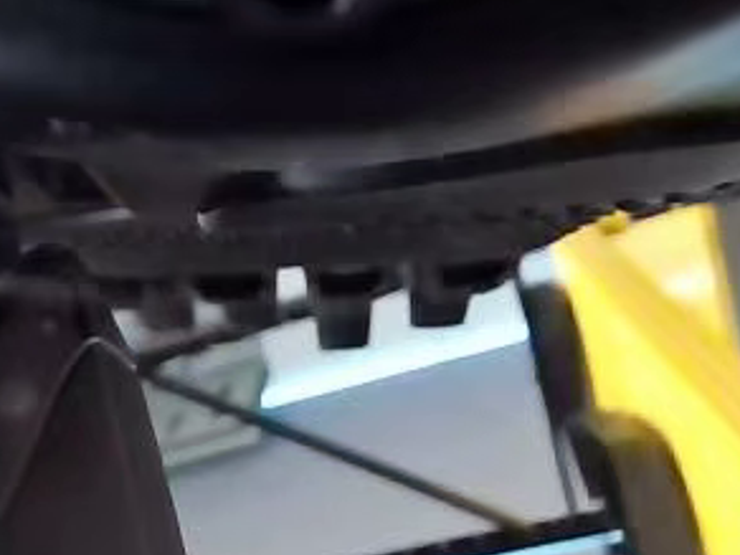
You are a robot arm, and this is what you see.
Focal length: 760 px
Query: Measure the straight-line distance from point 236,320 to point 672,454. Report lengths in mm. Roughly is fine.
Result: The actual distance between point 236,320 and point 672,454 is close to 541 millimetres.
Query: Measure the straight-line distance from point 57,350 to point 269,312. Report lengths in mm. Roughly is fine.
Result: The actual distance between point 57,350 and point 269,312 is close to 36 millimetres.
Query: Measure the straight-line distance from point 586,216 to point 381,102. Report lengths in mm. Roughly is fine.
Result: The actual distance between point 586,216 and point 381,102 is close to 39 millimetres.
